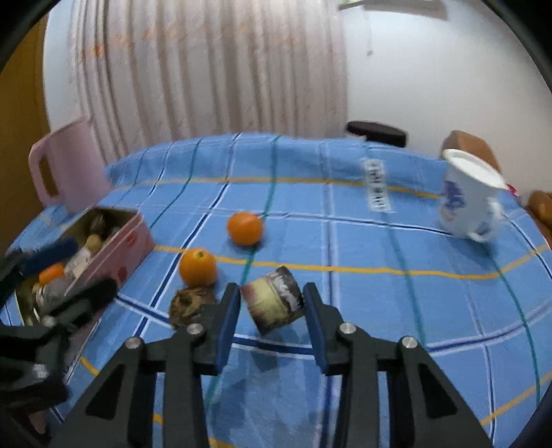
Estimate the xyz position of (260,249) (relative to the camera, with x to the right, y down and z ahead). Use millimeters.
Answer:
(-9, 14, 214)

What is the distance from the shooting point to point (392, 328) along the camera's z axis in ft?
0.425

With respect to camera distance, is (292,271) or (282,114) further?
(282,114)

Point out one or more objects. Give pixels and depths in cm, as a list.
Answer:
- dried fruit (189, 305): 14.2 cm
- oranges (197, 267): 16.1 cm

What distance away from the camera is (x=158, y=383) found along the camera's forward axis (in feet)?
0.336

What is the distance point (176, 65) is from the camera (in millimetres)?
797

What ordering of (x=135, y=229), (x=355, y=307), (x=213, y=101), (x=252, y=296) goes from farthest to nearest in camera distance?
(x=213, y=101) > (x=135, y=229) > (x=355, y=307) > (x=252, y=296)

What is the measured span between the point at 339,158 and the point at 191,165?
0.848 feet

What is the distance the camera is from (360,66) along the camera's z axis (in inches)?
64.21

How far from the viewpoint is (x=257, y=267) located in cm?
19.6

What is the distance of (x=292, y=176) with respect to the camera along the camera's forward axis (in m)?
0.308

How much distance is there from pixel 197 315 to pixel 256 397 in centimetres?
7.1

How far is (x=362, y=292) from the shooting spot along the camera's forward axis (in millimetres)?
160

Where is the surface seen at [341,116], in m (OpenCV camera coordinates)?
(0.813, -1.358, 2.029)

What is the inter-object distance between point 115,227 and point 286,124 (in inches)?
64.42

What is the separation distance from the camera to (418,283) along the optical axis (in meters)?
0.157

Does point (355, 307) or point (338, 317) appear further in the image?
point (355, 307)

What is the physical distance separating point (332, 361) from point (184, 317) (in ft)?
0.366
